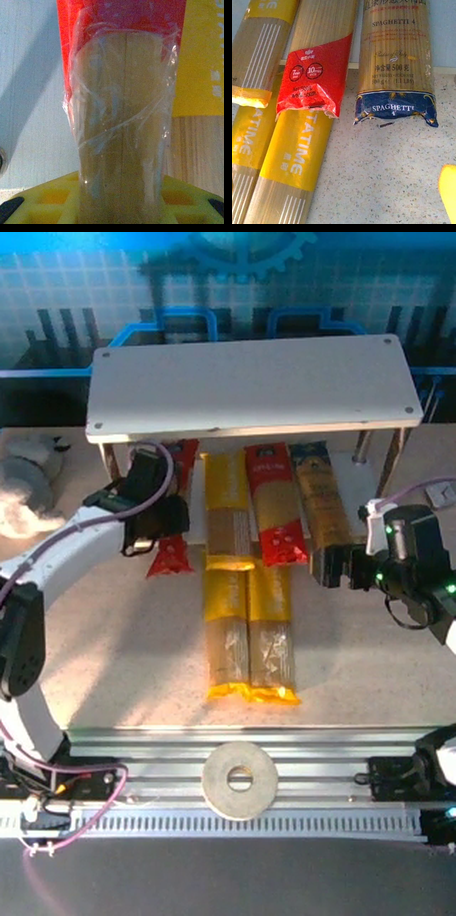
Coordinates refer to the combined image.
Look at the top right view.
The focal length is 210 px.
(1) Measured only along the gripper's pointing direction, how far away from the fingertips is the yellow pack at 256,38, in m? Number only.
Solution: 0.225
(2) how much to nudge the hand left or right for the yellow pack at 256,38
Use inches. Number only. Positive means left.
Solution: 4.2
